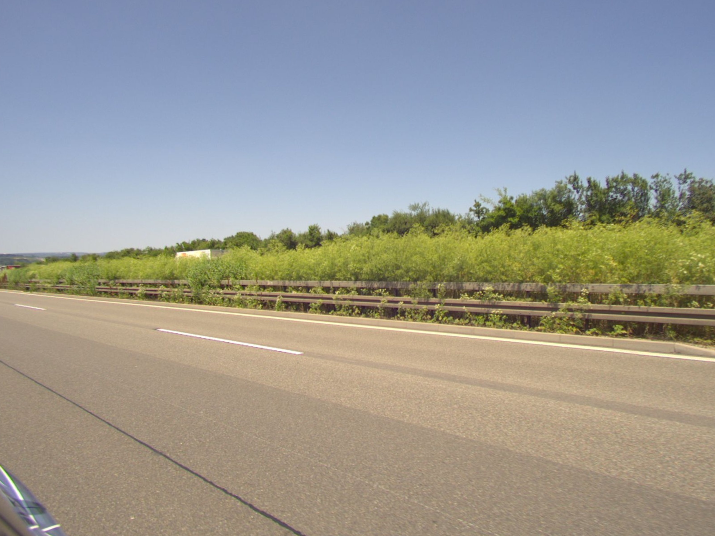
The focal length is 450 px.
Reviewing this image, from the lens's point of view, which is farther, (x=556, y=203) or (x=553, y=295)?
(x=556, y=203)

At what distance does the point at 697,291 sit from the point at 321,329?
8425 millimetres

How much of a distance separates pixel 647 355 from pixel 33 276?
50.4 metres

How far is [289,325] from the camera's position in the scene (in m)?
13.3

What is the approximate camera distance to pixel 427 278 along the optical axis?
482 inches

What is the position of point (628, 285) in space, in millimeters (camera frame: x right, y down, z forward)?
(5459, 354, 8892)

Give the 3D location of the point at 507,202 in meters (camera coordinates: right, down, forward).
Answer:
(12.48, -5.34, 36.94)

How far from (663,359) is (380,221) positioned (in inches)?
1622

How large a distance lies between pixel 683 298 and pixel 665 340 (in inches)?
38.5

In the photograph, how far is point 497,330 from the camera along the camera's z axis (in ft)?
33.3

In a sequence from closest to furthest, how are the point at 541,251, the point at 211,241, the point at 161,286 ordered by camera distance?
the point at 541,251 → the point at 161,286 → the point at 211,241

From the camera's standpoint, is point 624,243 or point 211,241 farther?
point 211,241

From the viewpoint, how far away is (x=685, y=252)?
8.49 metres

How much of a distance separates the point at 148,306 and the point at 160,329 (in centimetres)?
1139

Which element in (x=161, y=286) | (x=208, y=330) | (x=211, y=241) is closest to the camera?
(x=208, y=330)

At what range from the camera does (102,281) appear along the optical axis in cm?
2969

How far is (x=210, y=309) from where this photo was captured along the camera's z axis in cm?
1873

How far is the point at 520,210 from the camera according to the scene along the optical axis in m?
37.0

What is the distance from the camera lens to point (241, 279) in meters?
18.8

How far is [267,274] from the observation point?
17.1 meters

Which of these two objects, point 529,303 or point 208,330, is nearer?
point 529,303

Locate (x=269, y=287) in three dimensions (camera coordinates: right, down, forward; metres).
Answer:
(-3.48, 0.76, 17.81)

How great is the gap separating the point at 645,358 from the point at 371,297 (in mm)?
7708
